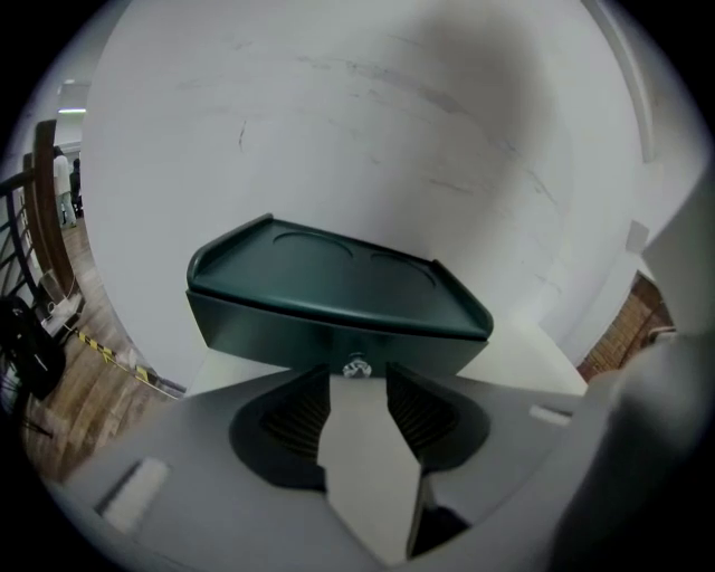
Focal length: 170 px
> What distance is pixel x=497, y=285 from the camera at in m?
0.289 metres.
> When you look at this picture and think about how far things are from the camera, which would you say is nearer, pixel x=390, y=253 or pixel x=512, y=259?
Pixel x=390, y=253.
> How far does the camera sit from pixel x=468, y=279 in m?
0.272 metres.
> From the camera, how far is pixel x=410, y=342 in m?
0.115 metres.
> Give me the range from the camera to pixel x=307, y=321. (Unit: m)
0.095 metres.
> How far off is pixel x=466, y=284 from whoever took this picture in m?
0.277 metres.
> Estimate the distance that separates pixel x=466, y=284 and pixel x=512, y=259. (Unit: m)
0.114 metres.
